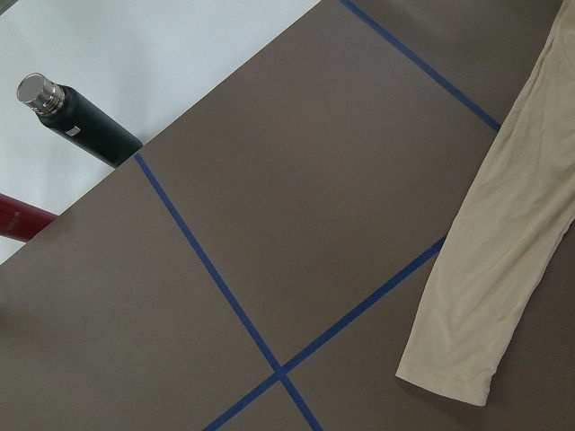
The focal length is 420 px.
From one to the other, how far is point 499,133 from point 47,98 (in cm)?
61.9

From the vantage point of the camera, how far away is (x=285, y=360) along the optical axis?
511mm

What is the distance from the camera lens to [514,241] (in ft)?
1.575

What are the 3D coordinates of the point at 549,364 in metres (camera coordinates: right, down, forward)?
(0.277, 0.155, 0.441)

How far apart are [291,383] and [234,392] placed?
0.240ft

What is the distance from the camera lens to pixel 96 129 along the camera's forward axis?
0.680 meters

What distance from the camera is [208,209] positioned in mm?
598

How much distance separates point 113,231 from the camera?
0.629 m

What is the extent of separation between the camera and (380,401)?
0.472 meters

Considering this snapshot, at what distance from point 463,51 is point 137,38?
65.1 cm

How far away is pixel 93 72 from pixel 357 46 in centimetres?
57.8

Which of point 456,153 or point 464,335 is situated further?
point 456,153

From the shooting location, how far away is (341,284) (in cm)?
52.0

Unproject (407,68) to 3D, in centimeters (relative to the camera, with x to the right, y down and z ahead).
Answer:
(16.6, -20.8, 58.2)

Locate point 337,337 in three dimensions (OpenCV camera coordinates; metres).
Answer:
(0.060, 0.144, 0.504)

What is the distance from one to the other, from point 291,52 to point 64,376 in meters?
0.574

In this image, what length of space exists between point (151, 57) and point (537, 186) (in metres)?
0.734

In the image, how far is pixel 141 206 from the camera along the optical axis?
62.9cm

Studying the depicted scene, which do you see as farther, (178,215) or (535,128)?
(178,215)

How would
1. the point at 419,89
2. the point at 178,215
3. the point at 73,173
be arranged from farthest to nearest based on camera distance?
the point at 73,173 > the point at 178,215 > the point at 419,89

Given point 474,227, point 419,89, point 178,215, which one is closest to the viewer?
point 474,227

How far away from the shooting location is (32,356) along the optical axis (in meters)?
0.602

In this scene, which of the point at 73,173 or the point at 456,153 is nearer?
the point at 456,153
